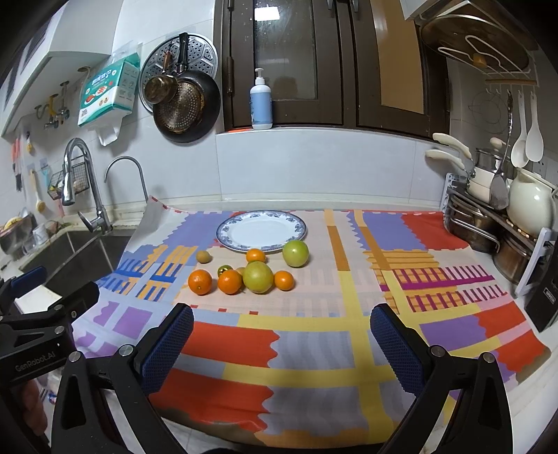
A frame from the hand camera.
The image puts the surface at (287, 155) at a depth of 56.2 cm.
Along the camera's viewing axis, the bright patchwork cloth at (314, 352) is 24.1 cm out.
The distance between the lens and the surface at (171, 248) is 47.5 cm.
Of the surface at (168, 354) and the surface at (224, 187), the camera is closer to the surface at (168, 354).
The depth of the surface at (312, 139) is 53.4 cm.
